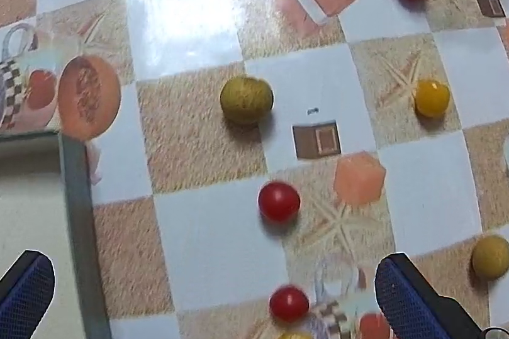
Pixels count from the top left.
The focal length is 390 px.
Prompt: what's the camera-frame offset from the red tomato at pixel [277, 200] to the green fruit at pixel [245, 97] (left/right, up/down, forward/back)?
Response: left 15 mm; up 51 mm; forward 4 mm

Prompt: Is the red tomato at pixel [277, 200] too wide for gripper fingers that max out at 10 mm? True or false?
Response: true

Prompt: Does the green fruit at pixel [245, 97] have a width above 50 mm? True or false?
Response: false

